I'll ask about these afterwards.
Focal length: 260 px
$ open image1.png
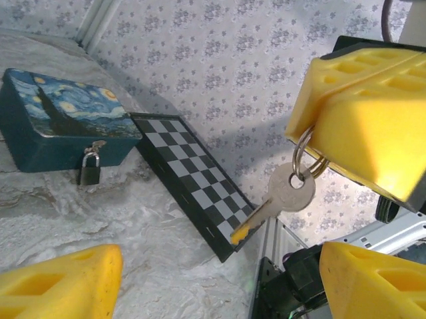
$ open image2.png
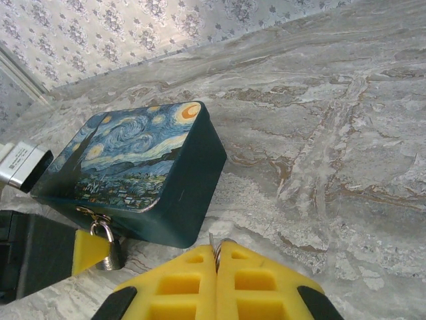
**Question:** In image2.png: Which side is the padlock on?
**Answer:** left

